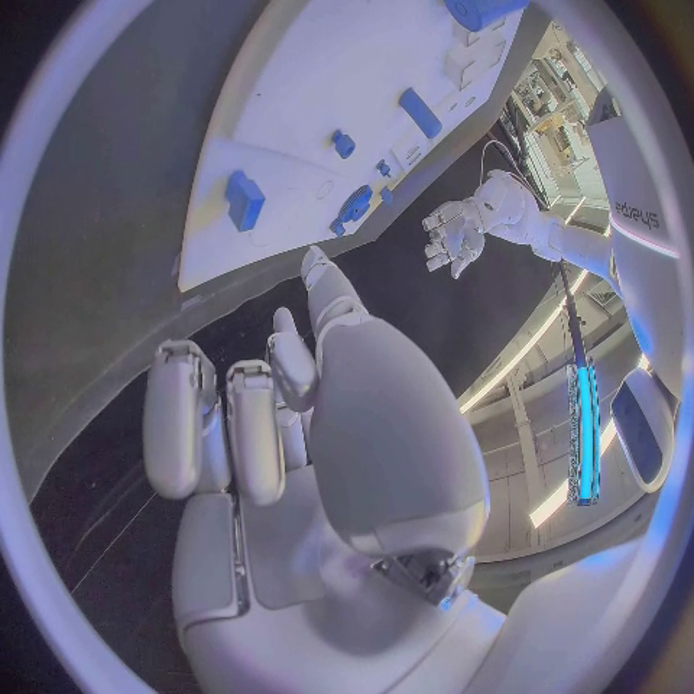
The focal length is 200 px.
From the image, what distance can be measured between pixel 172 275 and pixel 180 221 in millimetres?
44

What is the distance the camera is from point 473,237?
292 mm

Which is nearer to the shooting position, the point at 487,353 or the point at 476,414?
the point at 487,353

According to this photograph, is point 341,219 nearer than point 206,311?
No

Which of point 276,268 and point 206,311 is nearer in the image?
point 206,311

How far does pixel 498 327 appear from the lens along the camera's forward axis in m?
1.11

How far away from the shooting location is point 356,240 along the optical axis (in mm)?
561

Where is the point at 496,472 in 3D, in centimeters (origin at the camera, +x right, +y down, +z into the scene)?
(213.8, 139.0, 196.5)

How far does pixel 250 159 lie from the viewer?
0.09 metres

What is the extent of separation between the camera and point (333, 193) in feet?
0.67

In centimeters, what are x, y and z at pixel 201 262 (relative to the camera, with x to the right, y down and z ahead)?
(-11.3, -5.4, 12.8)

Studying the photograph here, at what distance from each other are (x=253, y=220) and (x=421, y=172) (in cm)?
47.5

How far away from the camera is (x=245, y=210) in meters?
0.09

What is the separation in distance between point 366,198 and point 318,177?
124 millimetres

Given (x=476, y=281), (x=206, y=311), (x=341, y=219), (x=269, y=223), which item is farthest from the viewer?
(x=476, y=281)

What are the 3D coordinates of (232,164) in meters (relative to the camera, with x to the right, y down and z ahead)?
(-0.062, -0.082, 0.081)

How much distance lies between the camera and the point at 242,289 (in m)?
0.24

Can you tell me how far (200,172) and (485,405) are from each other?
12.553 ft

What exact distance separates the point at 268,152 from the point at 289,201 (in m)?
0.07

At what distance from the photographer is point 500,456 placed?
2031mm

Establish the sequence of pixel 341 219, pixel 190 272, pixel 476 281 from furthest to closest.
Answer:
pixel 476 281 → pixel 341 219 → pixel 190 272

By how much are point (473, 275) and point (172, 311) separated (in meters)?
1.38

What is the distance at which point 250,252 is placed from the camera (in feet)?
0.59
